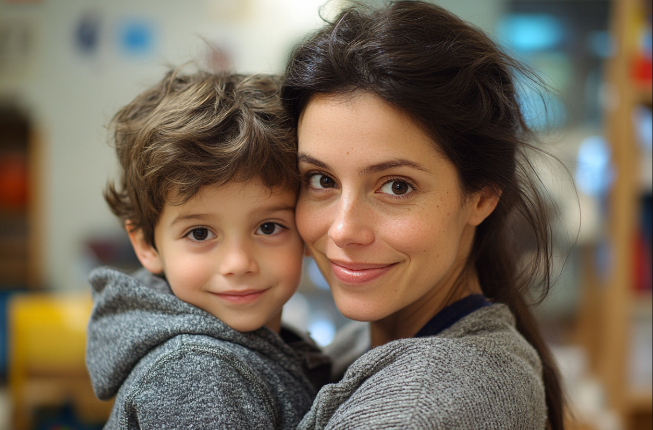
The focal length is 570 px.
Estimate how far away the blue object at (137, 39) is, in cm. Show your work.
Endpoints: (119, 37), (155, 37)
Physical span ≈ 26.3 cm
Apparent span = 155 - 119 = 36 px
Distance from the camera = focal length × physical span / apparent span = 570 × 26.3 / 36 = 416.4 cm
